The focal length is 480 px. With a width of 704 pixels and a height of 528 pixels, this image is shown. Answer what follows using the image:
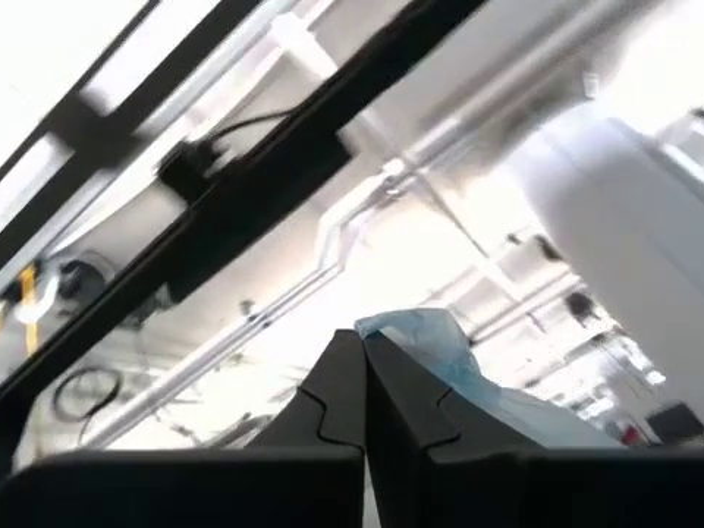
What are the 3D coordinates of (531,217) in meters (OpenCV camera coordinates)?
(1.123, -0.290, 3.075)

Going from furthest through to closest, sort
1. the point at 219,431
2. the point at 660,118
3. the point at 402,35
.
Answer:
the point at 219,431 > the point at 660,118 > the point at 402,35

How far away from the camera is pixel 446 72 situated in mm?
2330

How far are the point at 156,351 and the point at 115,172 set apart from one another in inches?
97.55

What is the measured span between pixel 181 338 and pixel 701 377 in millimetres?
3040

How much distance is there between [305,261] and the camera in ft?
10.20

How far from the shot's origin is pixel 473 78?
2423mm

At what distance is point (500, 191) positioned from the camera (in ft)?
11.29

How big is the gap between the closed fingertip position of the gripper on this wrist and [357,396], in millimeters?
37

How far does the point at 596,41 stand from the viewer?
2321 mm

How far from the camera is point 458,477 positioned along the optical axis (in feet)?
0.17

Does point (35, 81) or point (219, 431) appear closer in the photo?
point (35, 81)

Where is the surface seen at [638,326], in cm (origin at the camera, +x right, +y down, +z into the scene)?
(153.2, 33.6, 264.6)

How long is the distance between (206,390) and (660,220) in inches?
127.72

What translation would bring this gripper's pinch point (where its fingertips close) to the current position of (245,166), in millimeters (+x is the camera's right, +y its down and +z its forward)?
(-97, -107, 308)

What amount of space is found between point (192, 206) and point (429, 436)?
0.40 metres

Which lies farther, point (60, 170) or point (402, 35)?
point (60, 170)

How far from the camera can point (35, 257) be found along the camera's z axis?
117.2 centimetres

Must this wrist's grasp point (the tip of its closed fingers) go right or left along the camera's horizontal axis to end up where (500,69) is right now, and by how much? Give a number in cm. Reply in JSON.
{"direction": "right", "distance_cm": 73.3}

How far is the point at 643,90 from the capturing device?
318.7 centimetres

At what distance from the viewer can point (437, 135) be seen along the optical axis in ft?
7.89

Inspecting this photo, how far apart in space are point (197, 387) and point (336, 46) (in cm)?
277.0

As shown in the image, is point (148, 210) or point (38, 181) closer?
point (38, 181)

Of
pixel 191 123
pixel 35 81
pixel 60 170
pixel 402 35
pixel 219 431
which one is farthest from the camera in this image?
pixel 219 431

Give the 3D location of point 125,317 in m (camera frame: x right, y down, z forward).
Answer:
(-0.250, 0.059, 0.503)

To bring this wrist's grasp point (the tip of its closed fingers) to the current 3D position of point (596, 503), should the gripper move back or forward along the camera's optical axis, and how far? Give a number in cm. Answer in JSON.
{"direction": "back", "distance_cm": 7.2}

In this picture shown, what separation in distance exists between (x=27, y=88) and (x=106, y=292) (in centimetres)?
156.1
